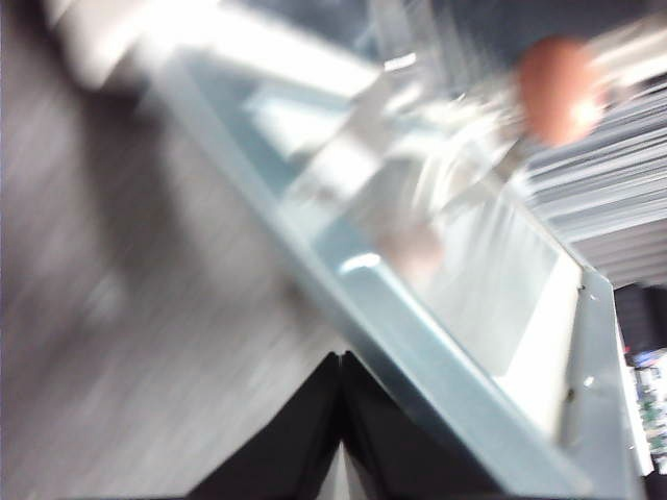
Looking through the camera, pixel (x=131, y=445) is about 139 mm away.
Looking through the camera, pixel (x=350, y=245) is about 117 mm away.
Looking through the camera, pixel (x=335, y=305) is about 102 mm away.
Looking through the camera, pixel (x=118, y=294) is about 145 mm away.
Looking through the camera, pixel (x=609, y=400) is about 224 mm away.
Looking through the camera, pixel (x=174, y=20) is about 131 mm away.
